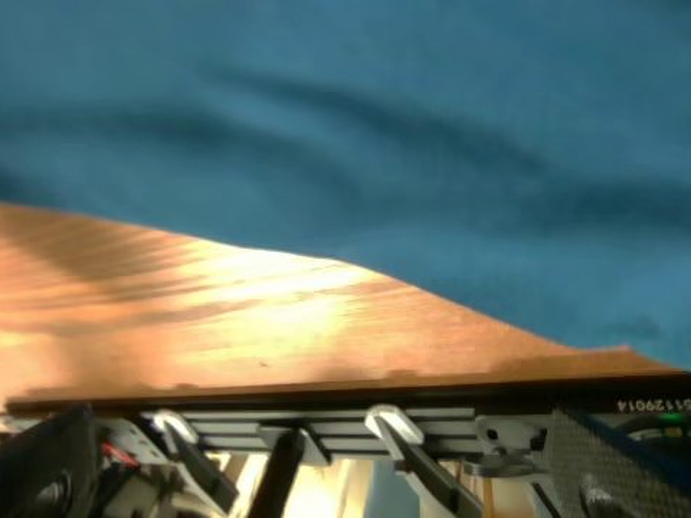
Q1. how should the end effector move to reach the blue cloth located at x=527, y=151, relative to itself
Use cm. A rough figure will do. Number only. Use signs: + is right and up and forward.
A1. [8, 3, 13]

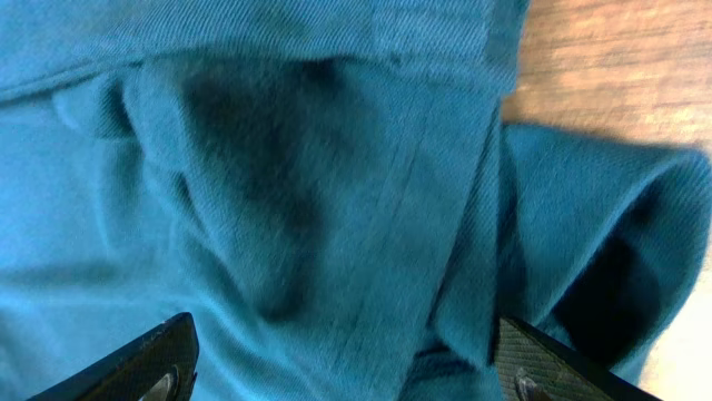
Q2. how should the end effector move to reach the cloth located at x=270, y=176, relative to itself
Use cm. A rough figure will do. Number only. Positive means right and up and forward.
A2. [-3, 3, 4]

